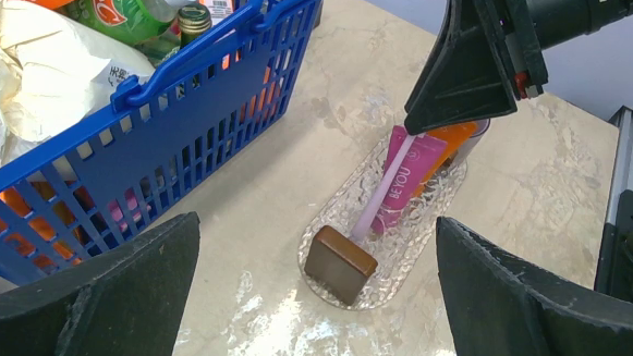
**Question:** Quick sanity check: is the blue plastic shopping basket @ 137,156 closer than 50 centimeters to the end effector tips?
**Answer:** yes

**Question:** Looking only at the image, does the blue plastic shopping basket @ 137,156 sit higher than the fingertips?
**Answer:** yes

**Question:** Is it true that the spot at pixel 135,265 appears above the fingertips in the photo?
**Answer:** no

